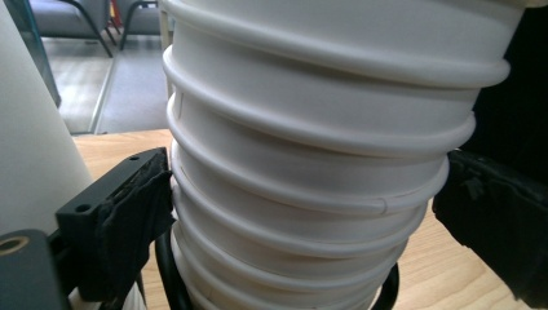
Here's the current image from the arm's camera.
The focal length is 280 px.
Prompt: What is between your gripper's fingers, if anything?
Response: A stack of white cups or bowls with rounded rims is between my fingers.

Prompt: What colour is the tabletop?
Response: The tabletop is a light brown wood colour.

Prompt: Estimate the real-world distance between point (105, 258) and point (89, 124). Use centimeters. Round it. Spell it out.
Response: one hundred ninety-nine centimetres

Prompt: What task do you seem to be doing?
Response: I seem to be handling a stack of nested cups or bowls at a black holder, though I can't tell whether I'm picking it up or putting it down.

